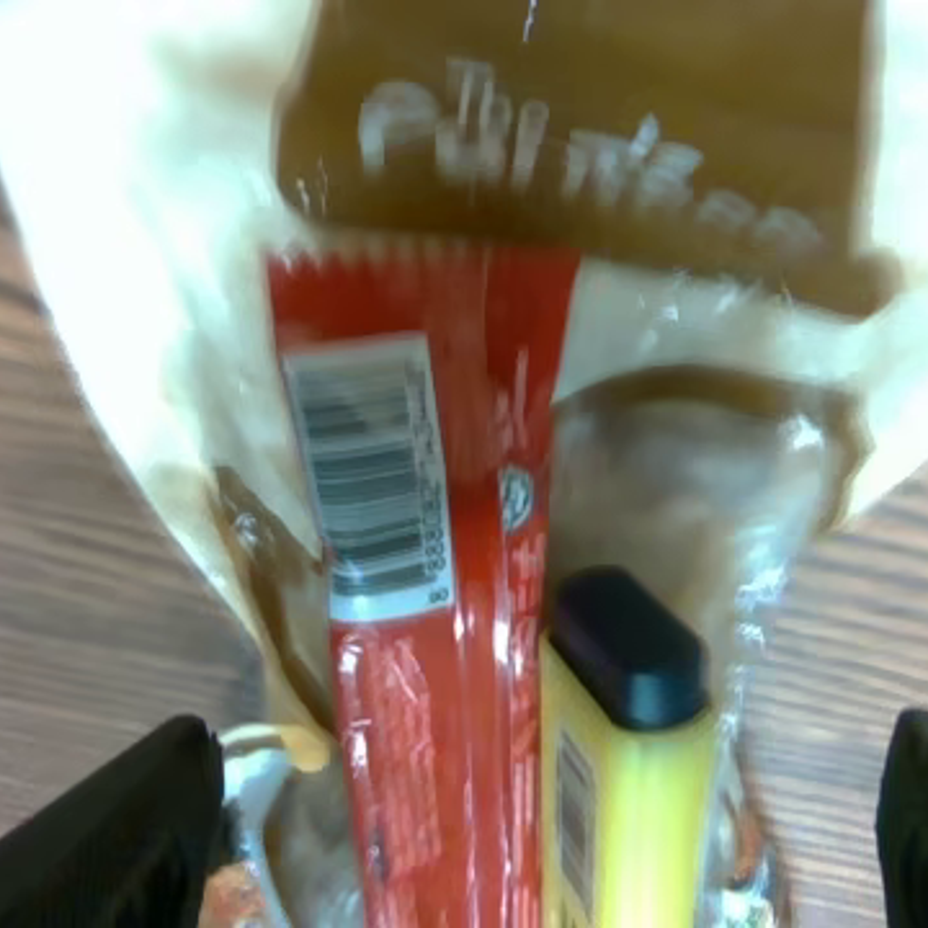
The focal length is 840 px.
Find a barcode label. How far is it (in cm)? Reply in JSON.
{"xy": [359, 385], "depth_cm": 9.4}
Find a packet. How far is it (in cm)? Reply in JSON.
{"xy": [547, 284], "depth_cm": 9.7}
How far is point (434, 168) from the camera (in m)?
0.097
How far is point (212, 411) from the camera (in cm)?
11.9
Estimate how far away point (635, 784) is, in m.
0.097
